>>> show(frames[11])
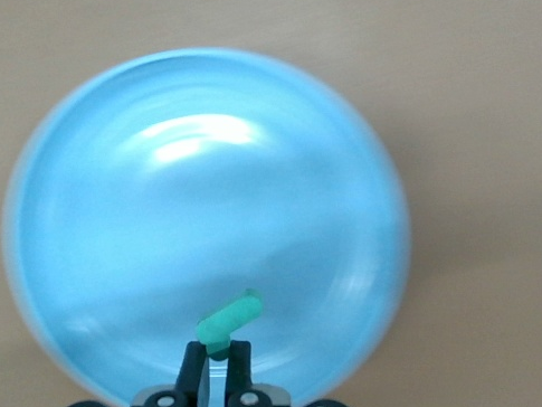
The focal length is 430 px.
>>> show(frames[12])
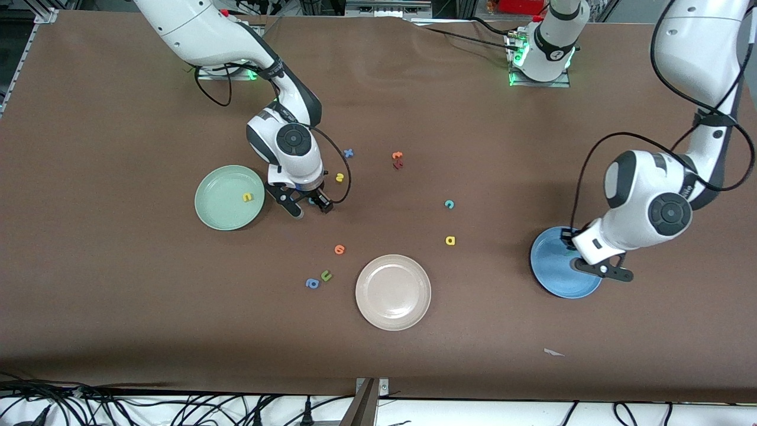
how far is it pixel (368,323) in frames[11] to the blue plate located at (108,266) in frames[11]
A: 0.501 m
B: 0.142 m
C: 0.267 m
B: 0.142 m
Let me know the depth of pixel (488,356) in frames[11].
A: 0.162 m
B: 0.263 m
B: 0.263 m
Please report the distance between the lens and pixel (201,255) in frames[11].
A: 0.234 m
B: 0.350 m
A: 0.234 m
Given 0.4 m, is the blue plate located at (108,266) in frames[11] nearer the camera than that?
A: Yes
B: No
A: Yes
